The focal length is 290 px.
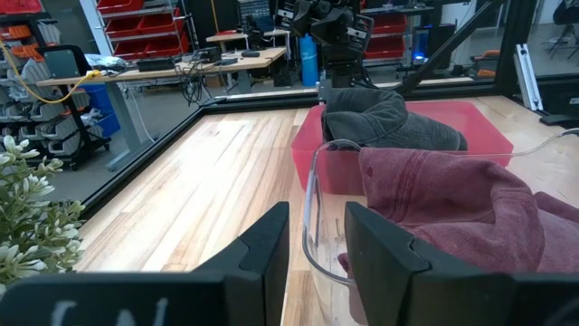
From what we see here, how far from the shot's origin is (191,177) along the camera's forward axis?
0.481 m

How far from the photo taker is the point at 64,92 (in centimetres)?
253.3

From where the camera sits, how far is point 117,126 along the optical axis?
3211 mm

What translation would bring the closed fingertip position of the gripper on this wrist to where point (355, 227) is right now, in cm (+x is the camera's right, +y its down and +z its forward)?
(0.9, 0.0, -2.0)

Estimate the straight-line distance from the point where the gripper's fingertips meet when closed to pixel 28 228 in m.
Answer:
0.150

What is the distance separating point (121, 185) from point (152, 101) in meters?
3.940

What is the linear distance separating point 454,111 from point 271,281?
0.502m

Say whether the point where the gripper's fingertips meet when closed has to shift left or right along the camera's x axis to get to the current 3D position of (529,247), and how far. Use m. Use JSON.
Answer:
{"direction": "right", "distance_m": 0.134}

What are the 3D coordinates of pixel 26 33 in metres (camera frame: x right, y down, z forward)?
(-2.269, -1.127, 2.483)

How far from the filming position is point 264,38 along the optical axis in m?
3.348

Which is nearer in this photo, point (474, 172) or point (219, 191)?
point (474, 172)

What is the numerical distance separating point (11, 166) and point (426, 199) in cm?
28.2

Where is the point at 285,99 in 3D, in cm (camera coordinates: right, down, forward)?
(-1.8, -18.2, 80.1)

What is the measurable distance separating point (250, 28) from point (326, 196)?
11.213 feet

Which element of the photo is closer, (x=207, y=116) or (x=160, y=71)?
(x=207, y=116)

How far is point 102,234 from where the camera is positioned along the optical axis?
368 millimetres

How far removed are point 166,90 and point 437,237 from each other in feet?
14.874

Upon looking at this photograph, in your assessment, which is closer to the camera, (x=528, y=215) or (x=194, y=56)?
(x=528, y=215)

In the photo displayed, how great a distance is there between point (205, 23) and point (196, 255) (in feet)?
15.610

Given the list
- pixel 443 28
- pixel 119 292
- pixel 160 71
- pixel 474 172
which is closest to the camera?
pixel 119 292

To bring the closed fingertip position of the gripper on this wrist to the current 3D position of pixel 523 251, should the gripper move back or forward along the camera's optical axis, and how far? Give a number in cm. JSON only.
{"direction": "forward", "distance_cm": 6.2}

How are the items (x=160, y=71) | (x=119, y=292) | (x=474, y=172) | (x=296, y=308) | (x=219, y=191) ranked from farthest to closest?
(x=160, y=71) > (x=219, y=191) > (x=296, y=308) > (x=474, y=172) > (x=119, y=292)

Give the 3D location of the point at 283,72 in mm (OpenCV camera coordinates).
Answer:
(-83, -920, 2899)

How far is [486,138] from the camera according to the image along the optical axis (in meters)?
0.385

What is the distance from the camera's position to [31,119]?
2.441 m

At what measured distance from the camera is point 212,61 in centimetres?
222.6

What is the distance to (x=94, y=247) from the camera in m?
0.348
